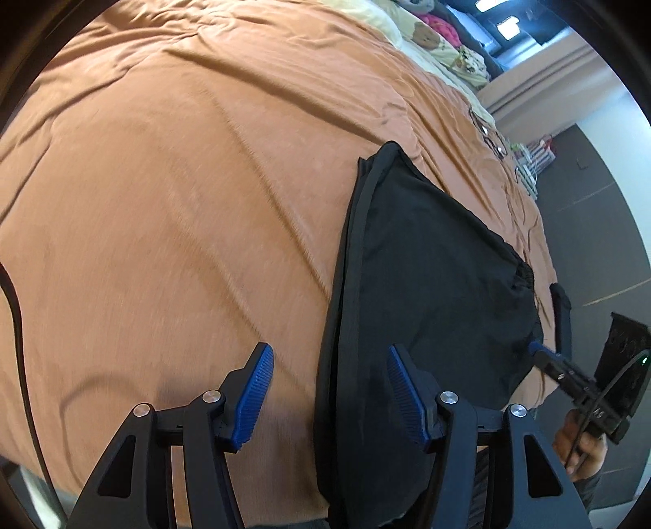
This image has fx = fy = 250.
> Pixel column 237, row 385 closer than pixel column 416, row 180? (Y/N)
Y
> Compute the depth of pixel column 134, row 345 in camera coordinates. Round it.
about 9 centimetres
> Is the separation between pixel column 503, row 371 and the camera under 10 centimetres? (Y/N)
N
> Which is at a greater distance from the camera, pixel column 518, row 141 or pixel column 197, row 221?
pixel column 518, row 141
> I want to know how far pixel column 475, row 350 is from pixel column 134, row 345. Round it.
about 27 centimetres
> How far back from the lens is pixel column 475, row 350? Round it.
about 21 centimetres
